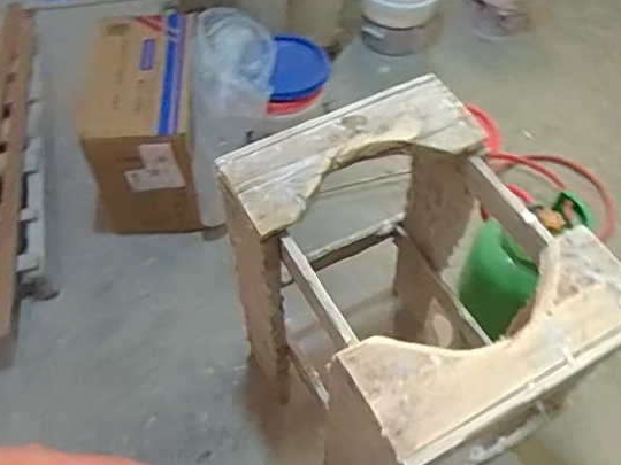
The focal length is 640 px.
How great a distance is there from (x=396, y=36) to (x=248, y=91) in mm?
745

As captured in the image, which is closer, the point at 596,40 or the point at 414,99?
the point at 414,99

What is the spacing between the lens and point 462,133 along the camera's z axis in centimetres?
104.2

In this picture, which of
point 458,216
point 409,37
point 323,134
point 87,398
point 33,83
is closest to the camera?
point 323,134

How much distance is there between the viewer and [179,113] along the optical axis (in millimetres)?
1557

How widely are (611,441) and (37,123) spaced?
172.1 centimetres

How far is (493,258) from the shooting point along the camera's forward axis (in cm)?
152.1

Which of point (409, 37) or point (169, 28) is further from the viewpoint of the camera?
point (409, 37)

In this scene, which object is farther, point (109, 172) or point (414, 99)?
point (109, 172)

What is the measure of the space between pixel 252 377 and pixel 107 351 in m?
0.37

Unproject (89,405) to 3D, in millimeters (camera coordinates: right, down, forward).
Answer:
(-530, 416, 1555)

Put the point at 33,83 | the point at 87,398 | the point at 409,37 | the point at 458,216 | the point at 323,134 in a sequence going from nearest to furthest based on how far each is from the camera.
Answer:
the point at 323,134
the point at 458,216
the point at 87,398
the point at 33,83
the point at 409,37

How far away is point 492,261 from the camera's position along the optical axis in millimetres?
1524

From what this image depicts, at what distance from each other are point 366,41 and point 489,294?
40.16 inches

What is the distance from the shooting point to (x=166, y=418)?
5.055ft

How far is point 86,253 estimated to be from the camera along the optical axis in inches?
68.60

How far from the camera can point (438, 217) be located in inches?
50.47

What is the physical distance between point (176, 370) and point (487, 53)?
147.6 cm

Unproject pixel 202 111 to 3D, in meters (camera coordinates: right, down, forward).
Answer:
(-0.267, -0.301, 1.593)

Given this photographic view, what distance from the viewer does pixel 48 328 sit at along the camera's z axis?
64.61 inches

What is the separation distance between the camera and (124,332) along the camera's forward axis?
1650mm

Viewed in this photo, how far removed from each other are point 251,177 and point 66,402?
0.90 meters

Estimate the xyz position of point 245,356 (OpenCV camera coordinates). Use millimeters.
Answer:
(-162, 309, 1610)
